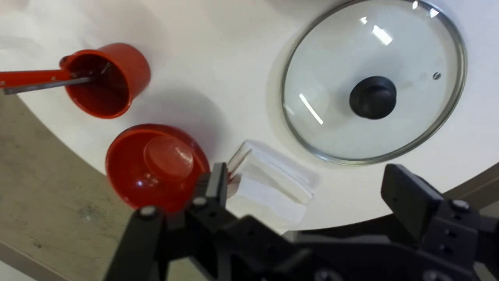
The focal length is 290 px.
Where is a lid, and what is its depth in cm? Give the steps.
Location: (373, 80)
Opposite edges: (282, 82), (464, 82)
Size in pixels = 464 - 282 = 182 px
True size ≈ 24.6 cm
Depth = focal length · true size / size in pixels = 290 · 24.6 / 182 = 39.2 cm
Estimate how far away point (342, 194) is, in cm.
50.2
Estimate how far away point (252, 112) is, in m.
0.444
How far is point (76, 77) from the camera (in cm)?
37.3
